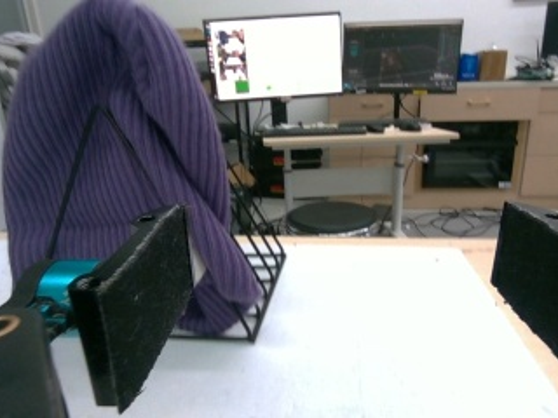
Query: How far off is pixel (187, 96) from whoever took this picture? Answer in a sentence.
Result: From the lens, pixel (187, 96) is about 233 mm away.
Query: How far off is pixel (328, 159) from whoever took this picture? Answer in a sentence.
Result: From the lens, pixel (328, 159) is about 2422 mm away.
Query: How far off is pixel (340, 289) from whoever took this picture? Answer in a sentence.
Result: From the lens, pixel (340, 289) is about 361 mm away.
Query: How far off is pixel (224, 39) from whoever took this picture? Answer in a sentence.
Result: From the lens, pixel (224, 39) is about 1718 mm away.
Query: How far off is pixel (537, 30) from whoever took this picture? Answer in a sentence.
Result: From the lens, pixel (537, 30) is about 2693 mm away.
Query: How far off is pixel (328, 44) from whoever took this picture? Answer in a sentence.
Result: From the lens, pixel (328, 44) is about 1730 mm away.
